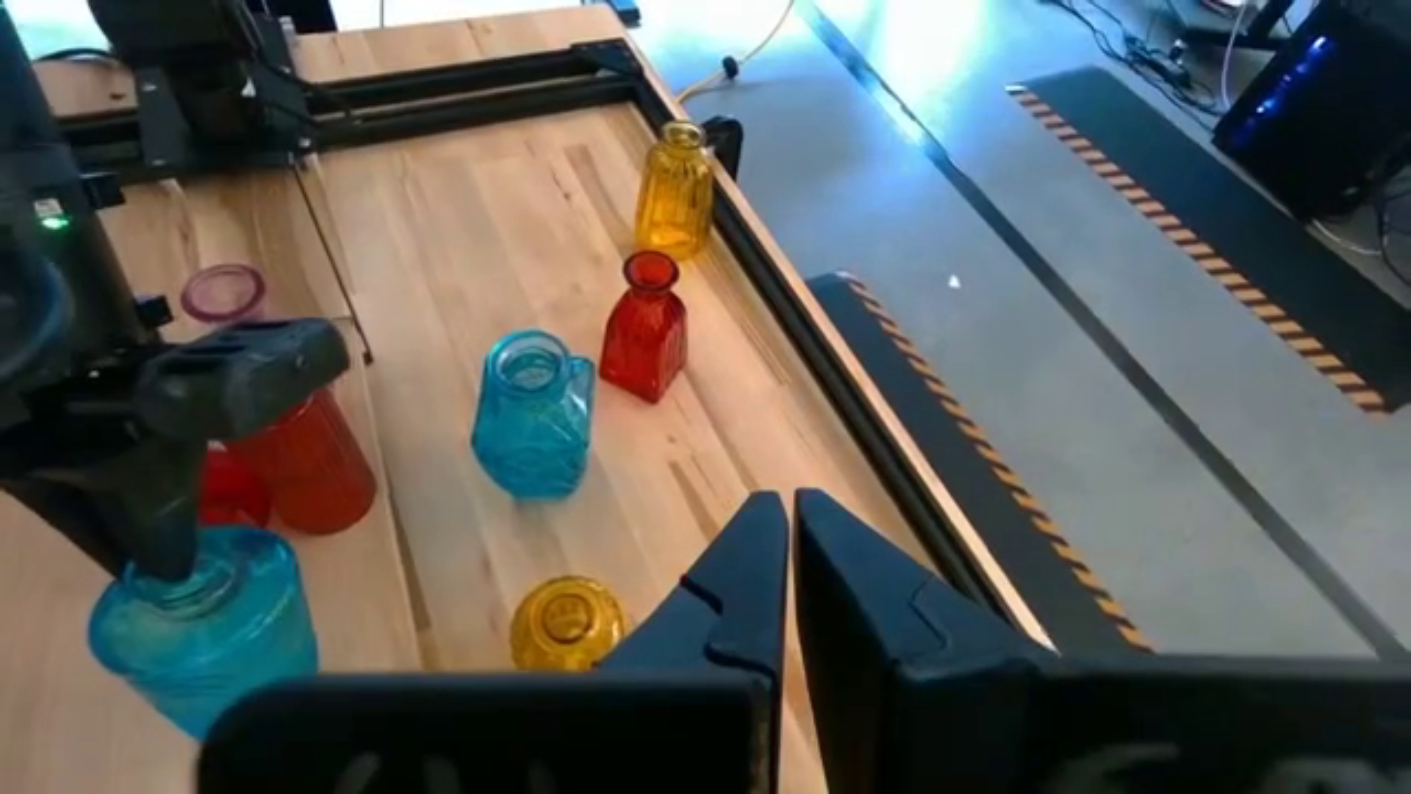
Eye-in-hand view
what depth is the black frame rail at pixel (400, 106) at
Round it.
67 cm from the camera.
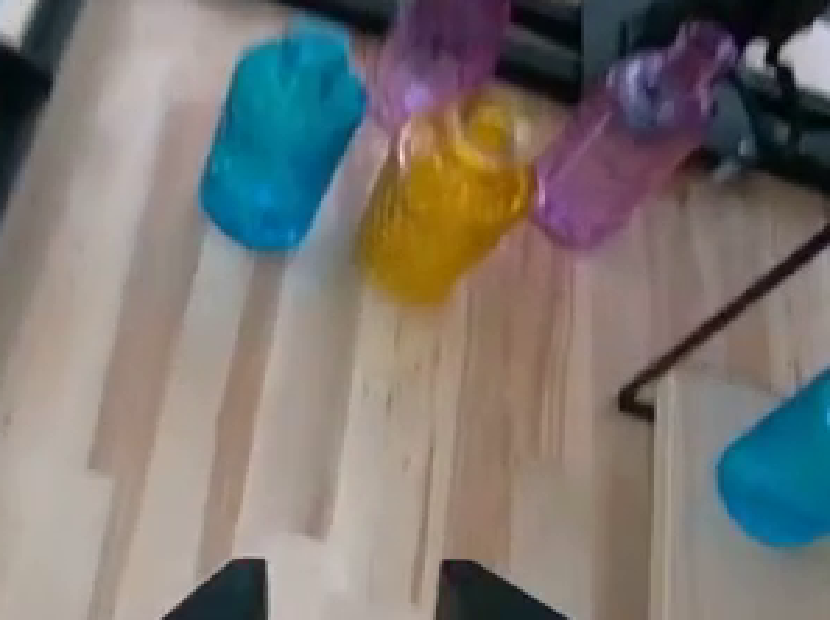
what depth is the yellow vase at pixel (454, 185) at
Round it.
41 cm from the camera.
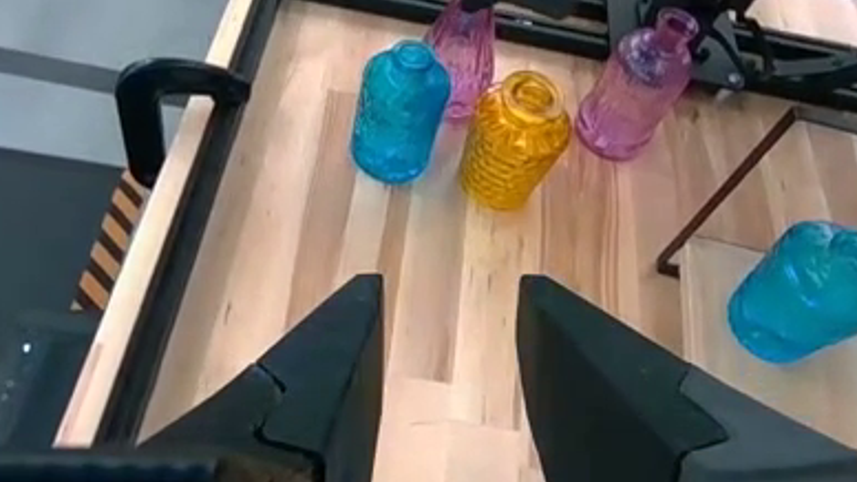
what depth is the yellow vase at pixel (520, 129) at
Round it.
49 cm from the camera.
